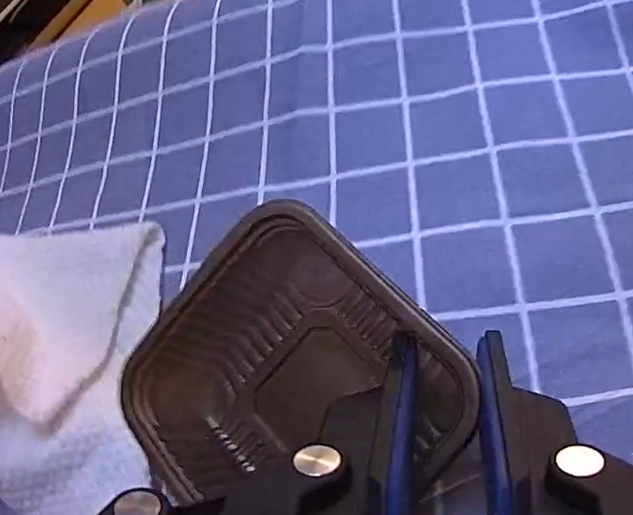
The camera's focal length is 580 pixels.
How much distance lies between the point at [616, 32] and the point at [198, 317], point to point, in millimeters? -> 166 mm
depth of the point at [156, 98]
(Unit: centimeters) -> 23.7 cm
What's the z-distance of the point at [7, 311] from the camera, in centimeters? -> 17.6 cm
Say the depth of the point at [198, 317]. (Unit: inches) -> 5.4 in
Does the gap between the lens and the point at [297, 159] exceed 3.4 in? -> Yes
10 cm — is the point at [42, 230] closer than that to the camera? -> No
